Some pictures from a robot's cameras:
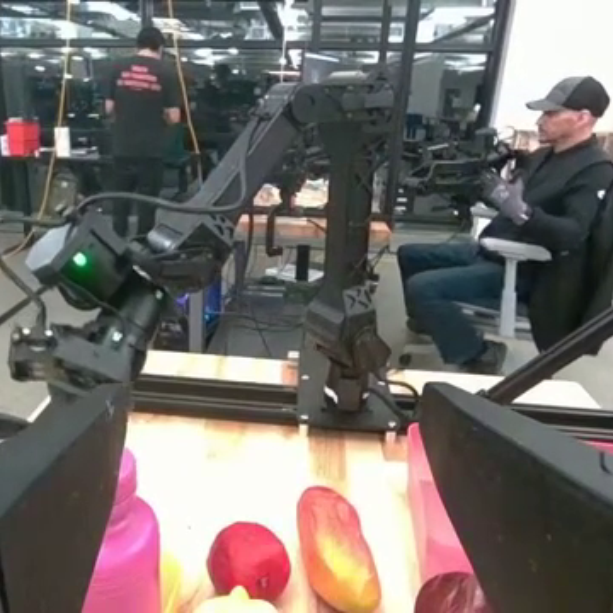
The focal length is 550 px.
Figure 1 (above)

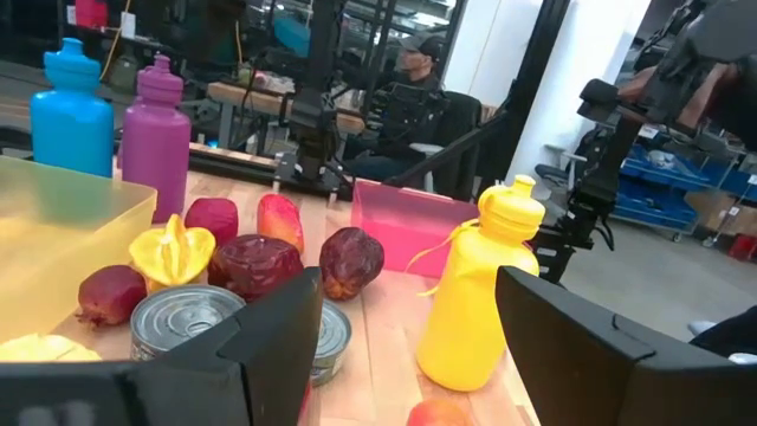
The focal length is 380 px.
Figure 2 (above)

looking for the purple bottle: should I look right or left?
Left.
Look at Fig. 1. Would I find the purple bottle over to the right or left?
Left.
